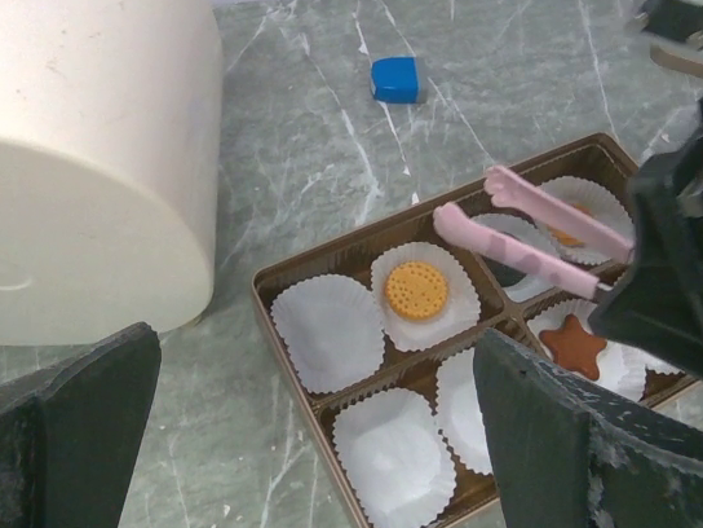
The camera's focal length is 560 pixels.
- How far from the point at <525, 75> is the small blue cube at pixel <393, 80>?
- Estimated: 144 millimetres.
- More than 400 millimetres between the camera and the point at <481, 70>?
- yes
- How far back from the lens is the small blue cube at pixel <393, 80>?
- The camera is 522 millimetres from the small blue cube at pixel <393, 80>.
- How far back from the lens is the point at <247, 196>?
- 476 millimetres from the camera.
- camera to the point at <328, 176> distance pls
- Close to 491 millimetres.
- Please determine how far apart the point at <328, 176> and the point at <247, 196> are.
- Looks like 73 millimetres.
- Need to know if the point at <525, 75> is further from the camera than the point at <193, 409>.
- yes
